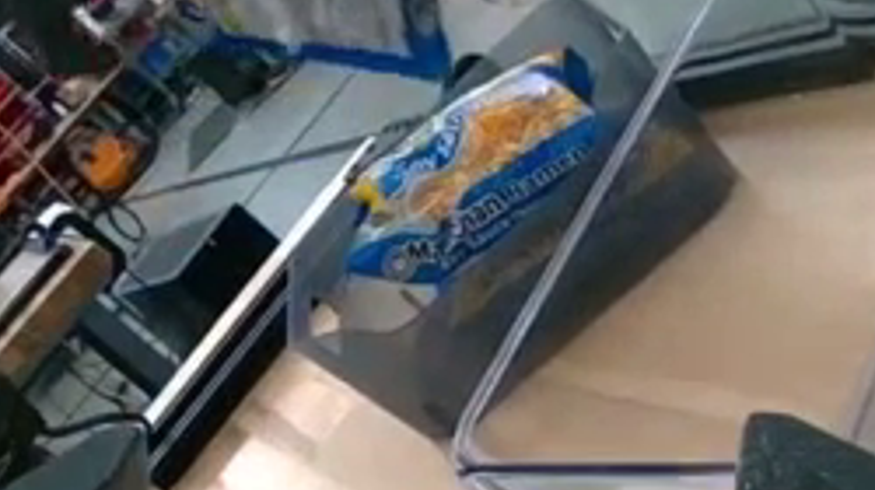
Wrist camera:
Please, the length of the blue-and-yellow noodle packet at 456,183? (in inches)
5.4 inches, roughly.
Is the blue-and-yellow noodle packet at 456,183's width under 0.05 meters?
No.
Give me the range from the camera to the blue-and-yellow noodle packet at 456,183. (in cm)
The camera is 49.6 centimeters from the blue-and-yellow noodle packet at 456,183.
